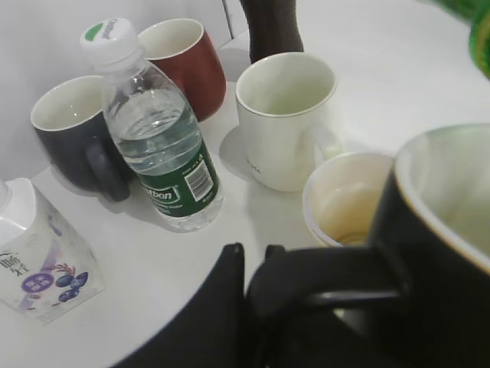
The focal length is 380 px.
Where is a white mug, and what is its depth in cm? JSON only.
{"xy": [288, 116], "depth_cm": 26.7}
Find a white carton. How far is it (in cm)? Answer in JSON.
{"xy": [38, 245], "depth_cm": 24.4}
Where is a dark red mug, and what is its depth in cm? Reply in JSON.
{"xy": [184, 61], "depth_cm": 36.2}
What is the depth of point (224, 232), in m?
0.314
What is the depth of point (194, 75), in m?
0.374
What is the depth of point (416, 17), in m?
0.464
